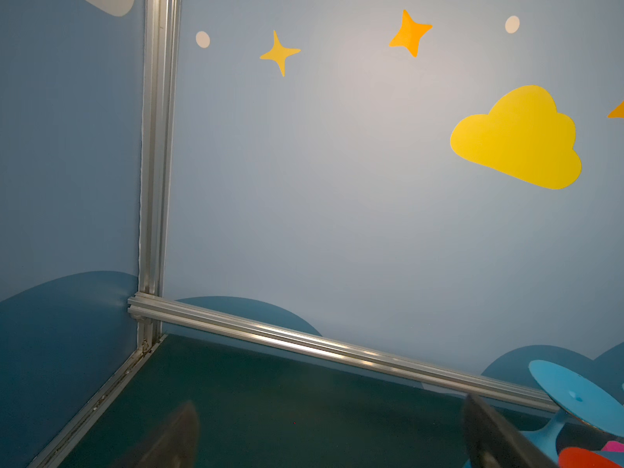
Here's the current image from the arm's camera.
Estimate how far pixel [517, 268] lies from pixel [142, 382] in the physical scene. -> about 73 cm
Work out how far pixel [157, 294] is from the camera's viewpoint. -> about 52 cm
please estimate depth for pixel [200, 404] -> about 43 cm
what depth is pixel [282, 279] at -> about 53 cm
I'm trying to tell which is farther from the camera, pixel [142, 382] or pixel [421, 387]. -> pixel [421, 387]
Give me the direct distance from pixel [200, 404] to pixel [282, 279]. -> about 24 cm
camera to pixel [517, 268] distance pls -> about 51 cm
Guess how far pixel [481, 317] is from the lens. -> about 54 cm
